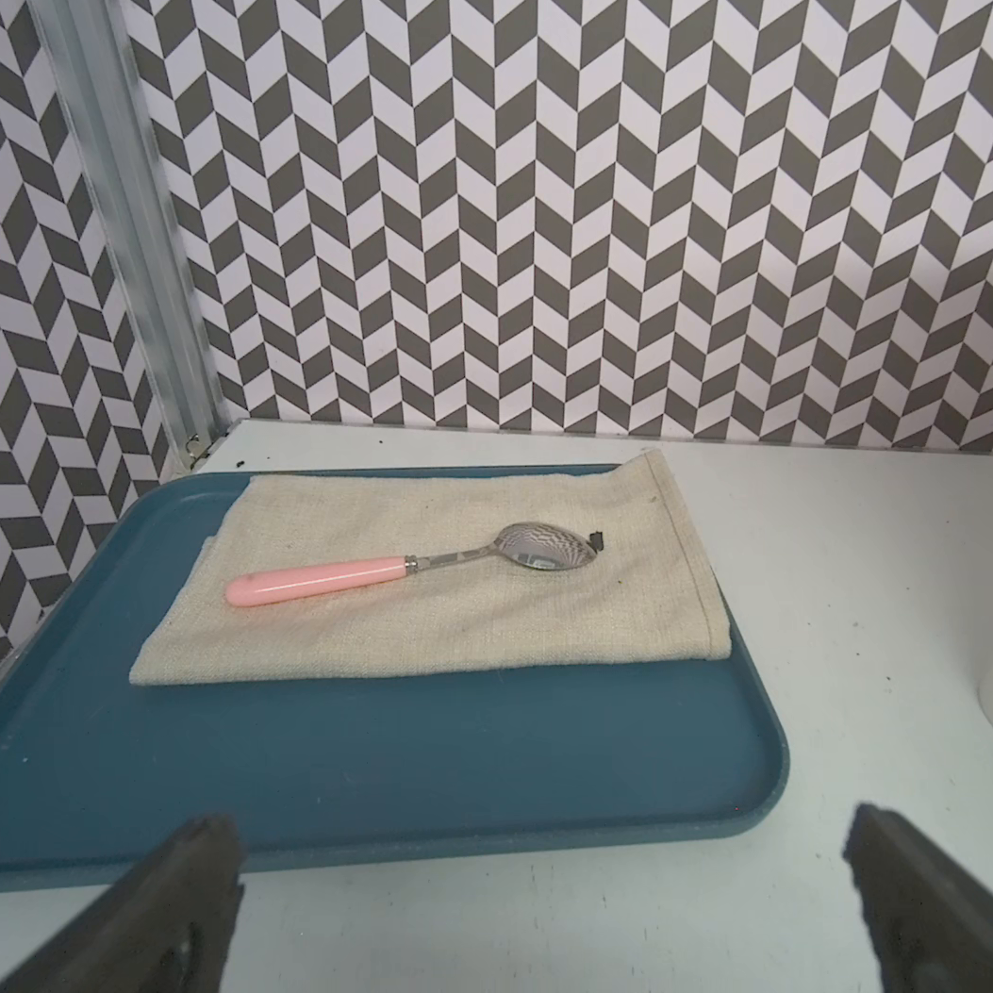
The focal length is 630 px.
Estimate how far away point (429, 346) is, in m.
0.488
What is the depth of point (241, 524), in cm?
36.2
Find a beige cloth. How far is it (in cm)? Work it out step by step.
Position in the image: (483, 613)
Endpoints: (188, 582), (704, 553)
Size in pixels = sqrt((704 - 188)^2 + (582 - 553)^2) = 517 px
True size: about 26.4 cm
Depth = focal length * true size / size in pixels = 630 * 26.4 / 517 = 32.2 cm
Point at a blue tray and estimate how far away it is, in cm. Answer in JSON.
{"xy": [533, 759], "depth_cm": 25.0}
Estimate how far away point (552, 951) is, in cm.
19.9
